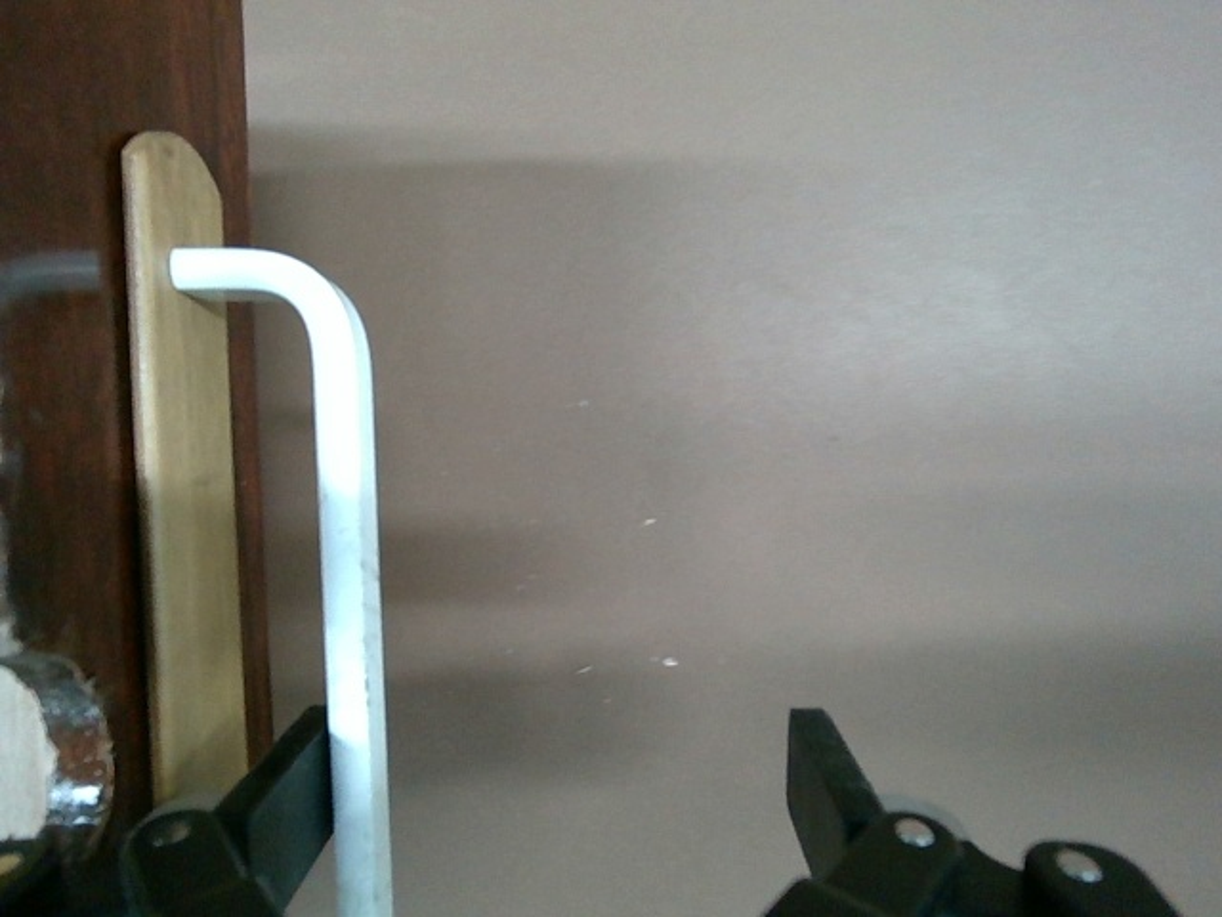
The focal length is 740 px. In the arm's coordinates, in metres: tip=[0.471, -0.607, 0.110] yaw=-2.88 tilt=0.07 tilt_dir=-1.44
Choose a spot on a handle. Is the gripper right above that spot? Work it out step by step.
Handle: pixel (344, 554)
Where the gripper would land: (588, 623)
Error right in the picture: about -0.037 m
Error up in the picture: about 0.047 m
Picture right, in the arm's axes = (cos(yaw), sin(yaw)) = (cos(-2.88), sin(-2.88)) = (-0.966, -0.259)
Picture up, in the arm's axes = (-sin(yaw), cos(yaw)) = (0.259, -0.966)
Move = error right * picture right + error up * picture up = -0.037 * (-0.966, -0.259) + 0.047 * (0.259, -0.966) = (0.048, -0.036) m
Goal = tip + move = (0.471, -0.607) + (0.048, -0.036) = (0.519, -0.643) m
Distance to move = sqrt(0.048^2 + (-0.036)^2) = 0.060 m
Lined up (within 0.02 m)? 0.060 >= 0.02, so no
